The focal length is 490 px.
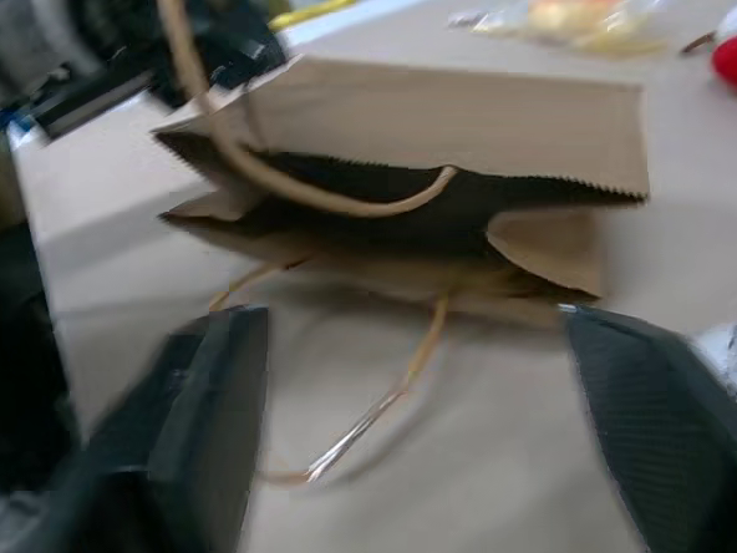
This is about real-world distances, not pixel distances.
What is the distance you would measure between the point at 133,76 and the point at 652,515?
8.57 inches

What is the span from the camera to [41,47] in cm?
20.8

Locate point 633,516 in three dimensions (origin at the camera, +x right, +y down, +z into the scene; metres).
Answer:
(0.042, 0.038, 0.078)

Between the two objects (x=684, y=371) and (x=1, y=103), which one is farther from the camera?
(x=1, y=103)

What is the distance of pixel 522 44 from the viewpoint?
1.630ft

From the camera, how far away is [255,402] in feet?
0.263

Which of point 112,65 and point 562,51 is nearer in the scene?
point 112,65

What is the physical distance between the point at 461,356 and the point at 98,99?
0.187 m

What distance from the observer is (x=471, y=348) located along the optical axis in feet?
0.703

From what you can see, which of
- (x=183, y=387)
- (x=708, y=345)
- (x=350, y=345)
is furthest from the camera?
(x=350, y=345)

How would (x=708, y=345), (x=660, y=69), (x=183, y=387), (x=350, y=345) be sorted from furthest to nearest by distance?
(x=660, y=69), (x=350, y=345), (x=708, y=345), (x=183, y=387)

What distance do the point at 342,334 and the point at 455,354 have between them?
5.4cm

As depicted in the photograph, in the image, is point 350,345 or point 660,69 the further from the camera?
point 660,69

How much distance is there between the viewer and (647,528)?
2.86 inches

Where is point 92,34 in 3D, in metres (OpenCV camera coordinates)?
(-0.108, -0.095, 0.187)

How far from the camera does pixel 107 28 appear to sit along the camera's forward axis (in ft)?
0.607

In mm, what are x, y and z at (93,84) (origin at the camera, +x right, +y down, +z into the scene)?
(-112, -79, 195)

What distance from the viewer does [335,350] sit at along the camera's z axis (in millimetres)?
229

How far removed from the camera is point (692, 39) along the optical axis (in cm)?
43.1

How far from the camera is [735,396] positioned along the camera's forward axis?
0.065 m

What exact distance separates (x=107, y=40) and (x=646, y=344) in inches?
8.28

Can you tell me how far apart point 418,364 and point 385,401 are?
0.074 feet

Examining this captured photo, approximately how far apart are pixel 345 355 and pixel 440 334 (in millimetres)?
44
